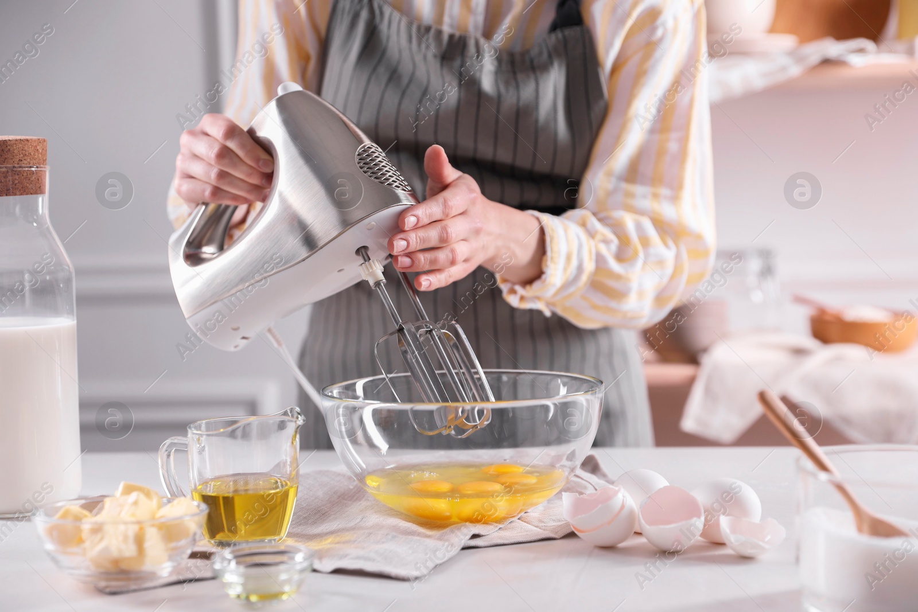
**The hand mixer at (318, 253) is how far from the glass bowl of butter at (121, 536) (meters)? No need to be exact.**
about 0.27 meters

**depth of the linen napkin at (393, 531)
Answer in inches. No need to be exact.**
about 38 inches

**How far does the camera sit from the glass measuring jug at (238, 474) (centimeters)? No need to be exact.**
about 97 centimeters

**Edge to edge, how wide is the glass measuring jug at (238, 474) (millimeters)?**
about 104 millimeters

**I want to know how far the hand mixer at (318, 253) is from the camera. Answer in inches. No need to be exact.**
about 39 inches

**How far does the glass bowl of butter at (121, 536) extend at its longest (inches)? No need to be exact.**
about 4 inches

